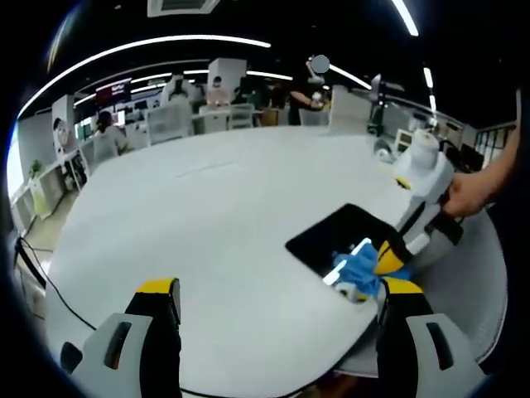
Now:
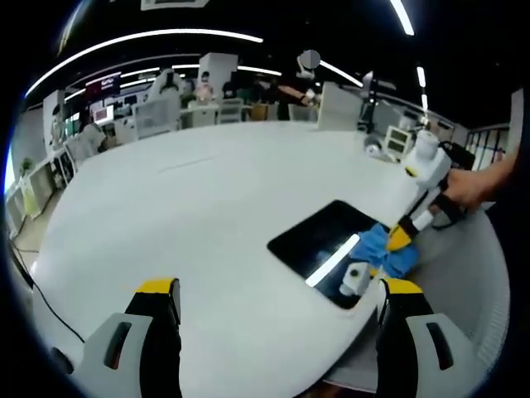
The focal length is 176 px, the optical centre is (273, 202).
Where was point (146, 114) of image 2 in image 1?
[158, 120]
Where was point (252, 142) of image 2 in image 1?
[266, 147]
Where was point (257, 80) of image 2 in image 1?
[267, 85]
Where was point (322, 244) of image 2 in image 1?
[337, 244]
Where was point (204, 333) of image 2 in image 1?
[227, 327]
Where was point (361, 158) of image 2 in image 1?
[371, 163]
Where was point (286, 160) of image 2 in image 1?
[299, 165]
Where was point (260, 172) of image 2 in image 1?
[275, 177]
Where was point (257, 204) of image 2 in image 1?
[274, 208]
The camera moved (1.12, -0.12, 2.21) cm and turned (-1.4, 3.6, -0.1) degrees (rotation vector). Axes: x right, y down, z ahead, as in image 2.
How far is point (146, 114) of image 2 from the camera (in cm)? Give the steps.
In image 1: (158, 120)
Lens distortion: too large to triangulate
Depth by eye ~ 138.4 cm
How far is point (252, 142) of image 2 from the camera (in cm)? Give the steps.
In image 1: (266, 147)
Lens distortion: small
With the camera's turn undone = (266, 147) rotated by (1.4, -3.6, 0.1) degrees = (255, 142)
Parallax in x = 255 - 252 = 3 px, too small to triangulate
Depth by eye ~ 75.8 cm
